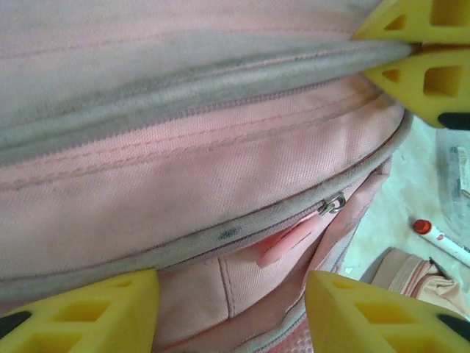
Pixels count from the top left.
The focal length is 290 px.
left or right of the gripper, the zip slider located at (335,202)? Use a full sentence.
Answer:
From the hand's current position, the zip slider located at (335,202) is to the right.
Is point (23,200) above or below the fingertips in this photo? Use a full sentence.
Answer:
Point (23,200) appears above the fingertips in the photo.
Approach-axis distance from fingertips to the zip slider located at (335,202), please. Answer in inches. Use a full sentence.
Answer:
Moving straight along its axis, the tool tip reaches the level of the zip slider located at (335,202) after 1.2 inches.
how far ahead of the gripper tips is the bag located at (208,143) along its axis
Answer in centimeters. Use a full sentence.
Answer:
For the fingertips to be even with the bag located at (208,143), the arm must advance 2.3 centimeters.
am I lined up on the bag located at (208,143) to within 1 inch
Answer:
nope
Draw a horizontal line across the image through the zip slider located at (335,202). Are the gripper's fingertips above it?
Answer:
Nope.
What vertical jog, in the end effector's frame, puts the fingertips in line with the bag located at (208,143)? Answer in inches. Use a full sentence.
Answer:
The TCP, moving up or down in the gripper frame to center on the bag located at (208,143), needs to go 1.6 inches up.
